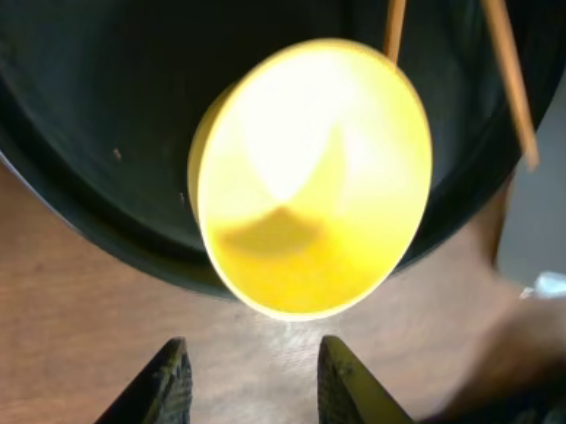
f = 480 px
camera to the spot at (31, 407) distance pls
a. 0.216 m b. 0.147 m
a.

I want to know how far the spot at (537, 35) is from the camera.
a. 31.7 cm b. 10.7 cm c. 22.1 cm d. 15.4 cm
a.

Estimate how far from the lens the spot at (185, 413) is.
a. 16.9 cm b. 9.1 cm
b.

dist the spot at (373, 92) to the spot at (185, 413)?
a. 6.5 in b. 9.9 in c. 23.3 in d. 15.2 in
a.

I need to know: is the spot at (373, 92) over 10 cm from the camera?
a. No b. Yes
b.

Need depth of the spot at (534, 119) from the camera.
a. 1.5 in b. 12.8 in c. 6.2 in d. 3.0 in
b.

